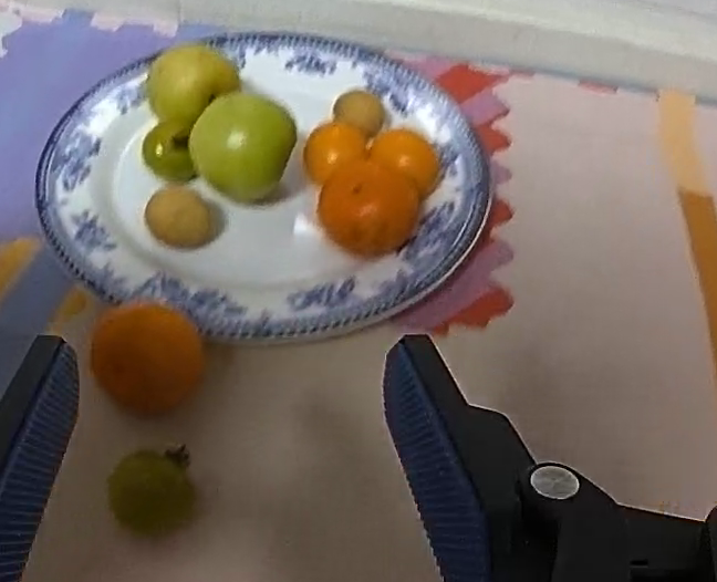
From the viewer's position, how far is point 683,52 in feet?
1.191

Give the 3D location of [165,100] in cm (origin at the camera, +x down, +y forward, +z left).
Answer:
(-9.2, 31.1, 9.3)

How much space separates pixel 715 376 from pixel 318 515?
0.177 metres

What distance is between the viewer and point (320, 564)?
0.212 m

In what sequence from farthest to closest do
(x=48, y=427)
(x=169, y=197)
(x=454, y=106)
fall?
(x=454, y=106) → (x=169, y=197) → (x=48, y=427)

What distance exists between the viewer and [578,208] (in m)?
0.329

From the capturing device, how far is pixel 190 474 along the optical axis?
0.745 feet

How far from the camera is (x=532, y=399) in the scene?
26.0 centimetres

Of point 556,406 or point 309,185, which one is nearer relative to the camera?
point 556,406

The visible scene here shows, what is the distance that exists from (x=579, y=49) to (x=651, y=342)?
18.8 cm

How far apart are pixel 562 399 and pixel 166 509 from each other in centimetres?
15.2

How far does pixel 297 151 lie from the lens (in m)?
0.335

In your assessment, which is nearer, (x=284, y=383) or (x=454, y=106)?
(x=284, y=383)

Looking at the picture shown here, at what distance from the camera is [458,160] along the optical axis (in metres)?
0.327

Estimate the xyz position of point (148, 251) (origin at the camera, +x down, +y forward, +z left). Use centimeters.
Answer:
(-1.6, 28.4, 9.0)

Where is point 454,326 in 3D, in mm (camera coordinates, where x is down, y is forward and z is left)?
(15, 280, -39)

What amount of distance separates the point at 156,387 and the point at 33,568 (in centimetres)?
7.7

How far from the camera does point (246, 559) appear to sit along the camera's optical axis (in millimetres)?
210

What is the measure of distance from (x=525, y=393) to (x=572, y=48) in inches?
8.70

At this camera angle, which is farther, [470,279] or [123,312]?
[470,279]

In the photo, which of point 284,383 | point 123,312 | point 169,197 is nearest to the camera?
point 123,312

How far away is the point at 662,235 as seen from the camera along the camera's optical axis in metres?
0.321
